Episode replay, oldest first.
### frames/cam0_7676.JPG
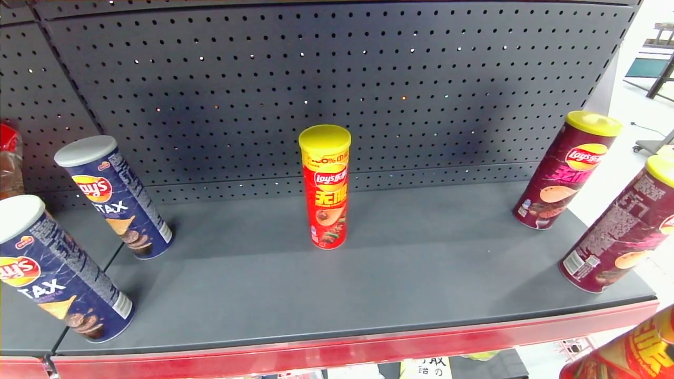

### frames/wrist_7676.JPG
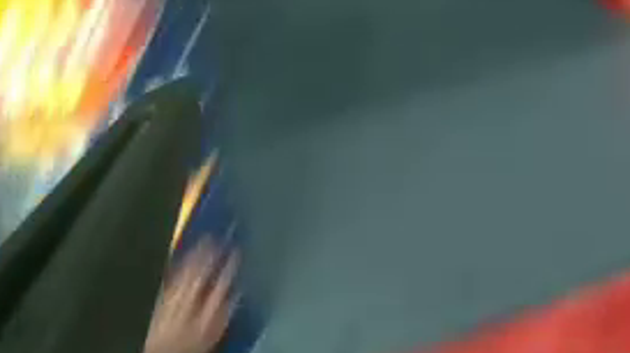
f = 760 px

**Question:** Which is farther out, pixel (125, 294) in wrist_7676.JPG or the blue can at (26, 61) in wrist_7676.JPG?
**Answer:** It's the blue can at (26, 61) in wrist_7676.JPG.

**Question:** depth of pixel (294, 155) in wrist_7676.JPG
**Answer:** Estimated at 376 mm.

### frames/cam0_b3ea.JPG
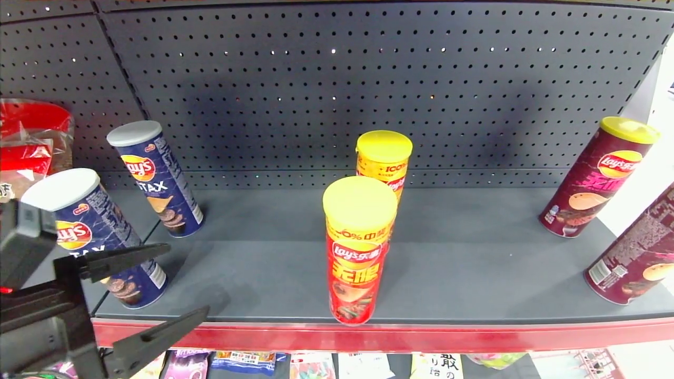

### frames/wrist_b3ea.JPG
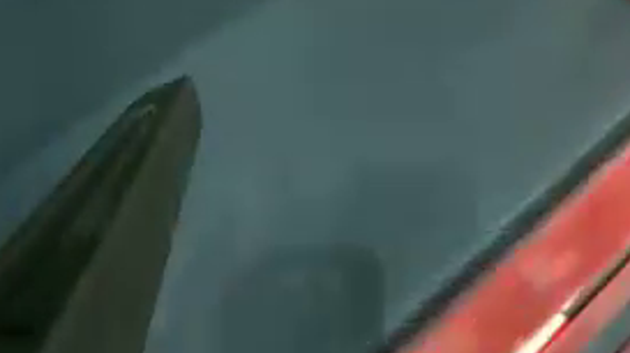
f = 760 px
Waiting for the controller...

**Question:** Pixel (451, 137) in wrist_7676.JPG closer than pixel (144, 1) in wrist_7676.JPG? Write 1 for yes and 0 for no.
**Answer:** 0

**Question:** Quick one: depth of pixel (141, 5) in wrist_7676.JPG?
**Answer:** About 190 mm.

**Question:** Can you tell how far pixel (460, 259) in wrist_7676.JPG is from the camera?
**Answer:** 320 mm from the camera.

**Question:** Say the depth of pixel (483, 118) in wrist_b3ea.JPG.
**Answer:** Estimated at 280 mm.

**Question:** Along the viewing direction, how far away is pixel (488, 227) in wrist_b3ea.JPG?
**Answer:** Approximately 258 mm.

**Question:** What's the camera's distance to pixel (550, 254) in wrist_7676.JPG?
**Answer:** Approximately 315 mm.

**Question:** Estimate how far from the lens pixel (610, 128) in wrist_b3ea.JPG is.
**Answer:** The depth is 269 mm.

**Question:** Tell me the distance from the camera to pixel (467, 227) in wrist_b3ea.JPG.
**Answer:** Its depth is about 259 mm.

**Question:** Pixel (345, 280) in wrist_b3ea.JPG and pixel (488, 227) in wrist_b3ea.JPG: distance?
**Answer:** About 52 mm, straight-line.

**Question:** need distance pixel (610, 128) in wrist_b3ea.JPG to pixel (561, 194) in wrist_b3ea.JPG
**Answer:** 34 mm

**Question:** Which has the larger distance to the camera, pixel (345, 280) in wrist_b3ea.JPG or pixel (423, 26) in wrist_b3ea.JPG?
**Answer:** The more distant is pixel (423, 26) in wrist_b3ea.JPG.

